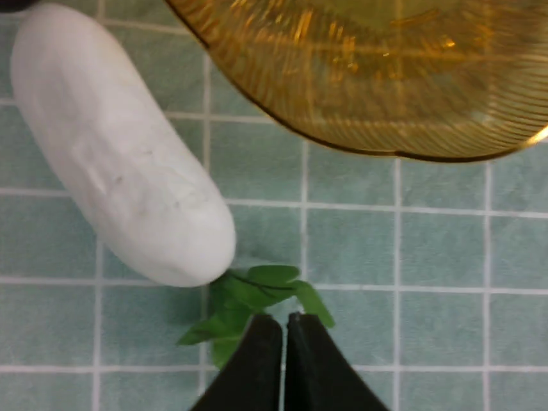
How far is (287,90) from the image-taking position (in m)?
0.266

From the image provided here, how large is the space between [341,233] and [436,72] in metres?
0.094

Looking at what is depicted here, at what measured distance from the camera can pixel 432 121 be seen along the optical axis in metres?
0.280

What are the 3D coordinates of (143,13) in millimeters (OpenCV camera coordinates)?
(-60, -88, 268)

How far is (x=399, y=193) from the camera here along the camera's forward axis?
28.6 cm

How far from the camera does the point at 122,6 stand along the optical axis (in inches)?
10.50

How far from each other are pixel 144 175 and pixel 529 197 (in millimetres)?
198

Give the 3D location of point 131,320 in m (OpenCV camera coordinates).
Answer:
(-0.065, 0.052, 0.262)

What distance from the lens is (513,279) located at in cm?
29.5

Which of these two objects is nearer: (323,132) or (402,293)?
(323,132)

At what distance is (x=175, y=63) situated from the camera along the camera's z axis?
0.883 feet

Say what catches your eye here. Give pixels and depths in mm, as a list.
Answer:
- amber plate (406, 59): 289 mm

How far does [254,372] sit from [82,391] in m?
0.195

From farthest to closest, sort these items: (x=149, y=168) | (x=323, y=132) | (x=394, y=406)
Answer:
(x=394, y=406) → (x=323, y=132) → (x=149, y=168)

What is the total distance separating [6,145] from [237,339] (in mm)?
132

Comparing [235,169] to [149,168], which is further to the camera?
[235,169]

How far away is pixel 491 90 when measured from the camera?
288 mm

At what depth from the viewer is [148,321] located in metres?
0.263
